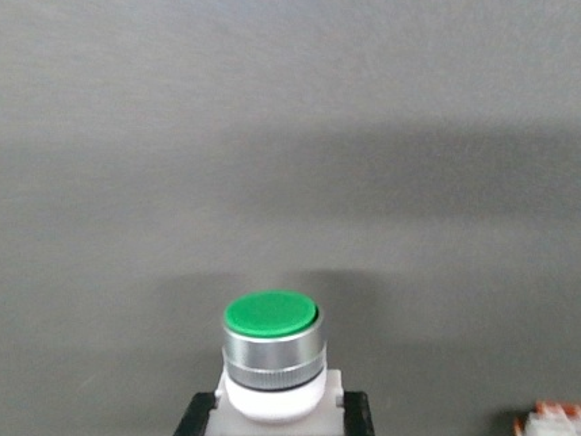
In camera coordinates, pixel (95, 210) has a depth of 18.2 cm.
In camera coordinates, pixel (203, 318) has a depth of 19.1 cm.
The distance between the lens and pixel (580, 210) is 17.3 cm.
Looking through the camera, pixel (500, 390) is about 19.4 cm away.
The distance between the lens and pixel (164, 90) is 17.0 cm.
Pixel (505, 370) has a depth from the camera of 19.1 cm.
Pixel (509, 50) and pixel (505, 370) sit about 11.4 cm from each other.
